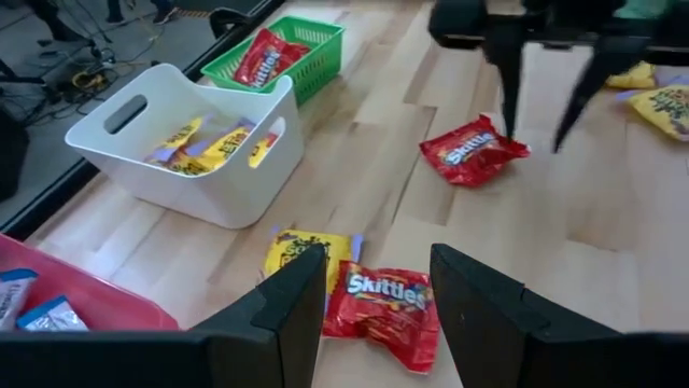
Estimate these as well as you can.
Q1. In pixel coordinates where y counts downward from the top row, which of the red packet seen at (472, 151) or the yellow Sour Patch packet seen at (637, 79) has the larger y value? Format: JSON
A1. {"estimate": "the red packet"}

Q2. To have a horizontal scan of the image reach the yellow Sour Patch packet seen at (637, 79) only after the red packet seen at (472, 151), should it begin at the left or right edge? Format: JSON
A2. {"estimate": "left"}

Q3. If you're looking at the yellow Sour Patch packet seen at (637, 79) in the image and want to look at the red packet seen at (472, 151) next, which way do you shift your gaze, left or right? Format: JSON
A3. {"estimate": "left"}

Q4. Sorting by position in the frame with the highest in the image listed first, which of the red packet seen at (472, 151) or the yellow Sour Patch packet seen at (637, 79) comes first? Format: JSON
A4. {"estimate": "the yellow Sour Patch packet"}

